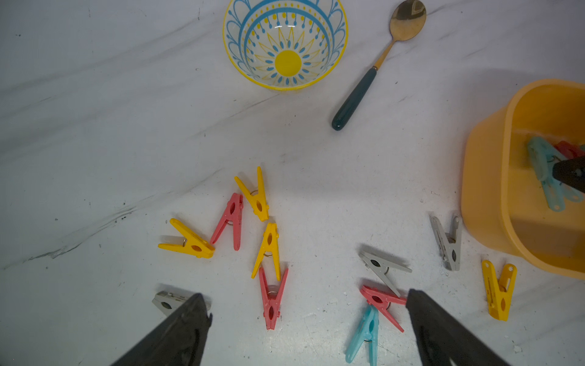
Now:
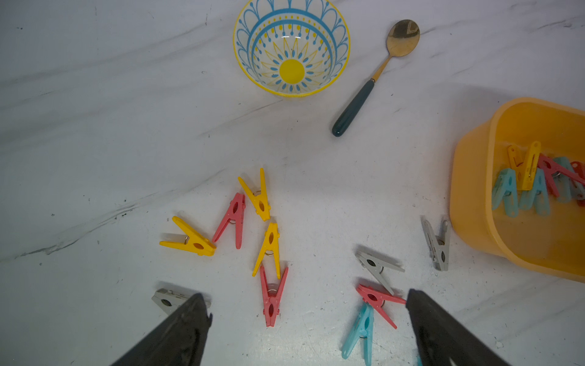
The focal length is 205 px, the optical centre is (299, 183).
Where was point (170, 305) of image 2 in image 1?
[170, 307]
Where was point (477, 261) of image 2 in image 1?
[492, 259]
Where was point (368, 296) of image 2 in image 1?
[373, 297]
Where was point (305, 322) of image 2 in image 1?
[306, 324]
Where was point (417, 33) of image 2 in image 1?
[423, 13]
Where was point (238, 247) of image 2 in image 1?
[236, 248]
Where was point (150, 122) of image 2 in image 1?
[145, 123]
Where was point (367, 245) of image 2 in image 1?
[371, 245]
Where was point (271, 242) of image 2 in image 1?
[269, 243]
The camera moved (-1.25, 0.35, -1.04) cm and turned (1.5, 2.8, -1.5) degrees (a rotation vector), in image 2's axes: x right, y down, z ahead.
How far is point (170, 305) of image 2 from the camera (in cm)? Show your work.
In image 1: (170, 307)
Lens distortion: small, but non-square pixels can throw off triangulation
Depth by eye ≈ 20.9 cm
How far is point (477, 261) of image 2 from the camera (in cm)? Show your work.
In image 1: (492, 259)
Lens distortion: small
Corrected for the turn = (492, 259) rotated by (-1.5, -2.8, 1.5) degrees = (474, 266)
Parallax in y = 266 - 261 = 5 px, too small to triangulate
Depth by eye ≈ 24.9 cm
